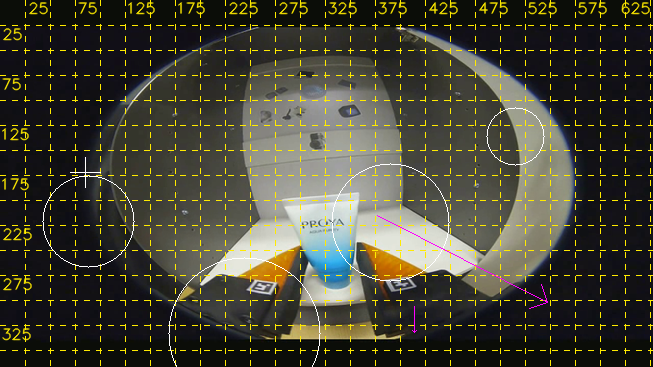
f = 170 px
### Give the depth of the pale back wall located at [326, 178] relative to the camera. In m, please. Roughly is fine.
0.39

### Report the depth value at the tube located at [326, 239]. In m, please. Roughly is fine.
0.12

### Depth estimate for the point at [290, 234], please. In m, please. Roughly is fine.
0.31

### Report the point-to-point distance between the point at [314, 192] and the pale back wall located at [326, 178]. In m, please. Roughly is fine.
0.05

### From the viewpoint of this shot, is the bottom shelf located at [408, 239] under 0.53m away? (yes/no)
Yes.

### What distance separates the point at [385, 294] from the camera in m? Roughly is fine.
0.07

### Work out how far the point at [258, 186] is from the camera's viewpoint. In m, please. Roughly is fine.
0.38

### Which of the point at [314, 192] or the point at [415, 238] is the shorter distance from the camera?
point at [415, 238]

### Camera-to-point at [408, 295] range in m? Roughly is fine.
0.06

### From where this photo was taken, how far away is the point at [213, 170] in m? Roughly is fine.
0.23

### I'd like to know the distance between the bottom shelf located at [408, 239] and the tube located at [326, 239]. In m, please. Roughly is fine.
0.18

